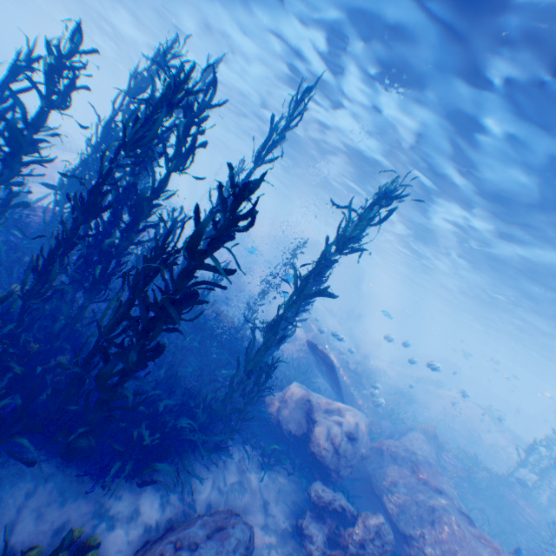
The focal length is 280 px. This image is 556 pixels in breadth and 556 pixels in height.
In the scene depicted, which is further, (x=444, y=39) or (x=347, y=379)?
(x=347, y=379)

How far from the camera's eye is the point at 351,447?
27.0 ft

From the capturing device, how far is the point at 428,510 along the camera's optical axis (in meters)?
7.82

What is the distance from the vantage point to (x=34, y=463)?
155 inches

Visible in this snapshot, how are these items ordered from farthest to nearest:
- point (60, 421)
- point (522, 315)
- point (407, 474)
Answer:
point (522, 315) → point (407, 474) → point (60, 421)

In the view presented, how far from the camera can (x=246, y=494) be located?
700 cm

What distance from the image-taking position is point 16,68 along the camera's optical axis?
582 centimetres

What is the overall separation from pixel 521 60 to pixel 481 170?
5355 mm

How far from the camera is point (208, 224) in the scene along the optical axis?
3807 millimetres

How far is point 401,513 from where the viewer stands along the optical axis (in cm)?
795

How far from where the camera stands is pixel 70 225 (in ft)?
24.8

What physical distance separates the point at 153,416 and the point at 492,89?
13.0 m

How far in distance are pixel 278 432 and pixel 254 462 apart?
1136 mm

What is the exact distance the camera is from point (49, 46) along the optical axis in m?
5.04

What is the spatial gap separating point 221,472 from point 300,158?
24401 mm

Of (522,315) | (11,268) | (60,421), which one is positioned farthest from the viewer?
(522,315)

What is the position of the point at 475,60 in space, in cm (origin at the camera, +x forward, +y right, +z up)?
(812, 578, 636)

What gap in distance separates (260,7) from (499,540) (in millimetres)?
25158

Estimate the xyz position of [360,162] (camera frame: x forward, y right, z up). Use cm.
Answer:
(1855, 554, 768)

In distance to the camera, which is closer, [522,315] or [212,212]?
[212,212]

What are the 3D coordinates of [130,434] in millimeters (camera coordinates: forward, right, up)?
(5777, -3060, -3259)

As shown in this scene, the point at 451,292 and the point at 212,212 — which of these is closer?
the point at 212,212

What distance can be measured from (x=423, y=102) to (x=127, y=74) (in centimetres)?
4430
